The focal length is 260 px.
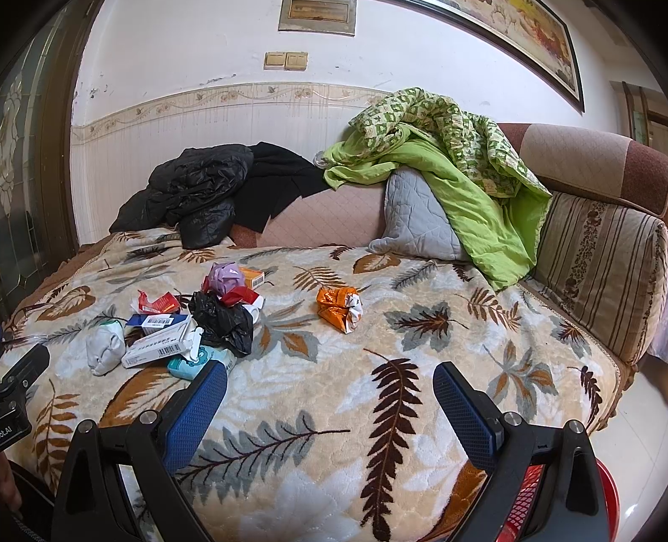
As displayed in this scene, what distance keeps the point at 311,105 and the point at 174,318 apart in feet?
3.074

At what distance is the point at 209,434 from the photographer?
0.188 metres

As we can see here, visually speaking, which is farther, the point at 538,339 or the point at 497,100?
the point at 497,100

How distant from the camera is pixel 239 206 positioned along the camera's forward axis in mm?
721

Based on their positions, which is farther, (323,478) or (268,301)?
(268,301)

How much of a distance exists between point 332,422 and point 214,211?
2.109ft

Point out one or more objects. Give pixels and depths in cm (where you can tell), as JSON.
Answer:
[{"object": "orange crumpled wrapper", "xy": [340, 307], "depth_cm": 38.6}, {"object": "red mesh basket", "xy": [519, 506]}]

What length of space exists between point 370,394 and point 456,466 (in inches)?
5.03

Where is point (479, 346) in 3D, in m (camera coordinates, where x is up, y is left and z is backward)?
(-0.113, -0.224, -0.342)

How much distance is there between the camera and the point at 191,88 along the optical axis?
0.741 meters

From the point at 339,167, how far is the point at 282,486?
0.824 metres

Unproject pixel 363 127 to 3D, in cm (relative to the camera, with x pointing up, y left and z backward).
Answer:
(45.4, -9.2, -72.7)

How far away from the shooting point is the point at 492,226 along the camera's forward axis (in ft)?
2.140

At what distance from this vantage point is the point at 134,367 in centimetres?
24.3

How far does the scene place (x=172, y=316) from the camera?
12.37 inches

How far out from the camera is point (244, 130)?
87.4 cm

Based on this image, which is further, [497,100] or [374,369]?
[497,100]

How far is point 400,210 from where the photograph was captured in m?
0.703
